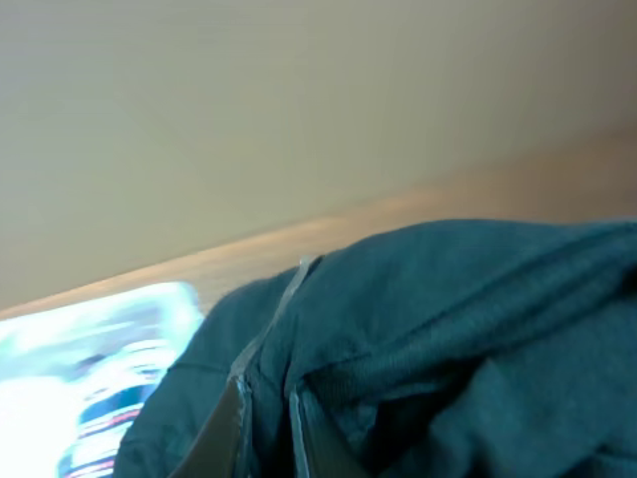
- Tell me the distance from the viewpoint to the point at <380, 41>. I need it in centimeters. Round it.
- The depth is 40 cm.
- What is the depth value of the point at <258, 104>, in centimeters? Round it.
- Around 44 cm.
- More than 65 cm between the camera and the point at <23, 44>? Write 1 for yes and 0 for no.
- 0
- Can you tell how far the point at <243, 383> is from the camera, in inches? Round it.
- Estimated at 3 in.
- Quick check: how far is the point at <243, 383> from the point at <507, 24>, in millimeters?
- Roughly 431 mm in a straight line.
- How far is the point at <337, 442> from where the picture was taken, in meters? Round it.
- Around 0.06 m.
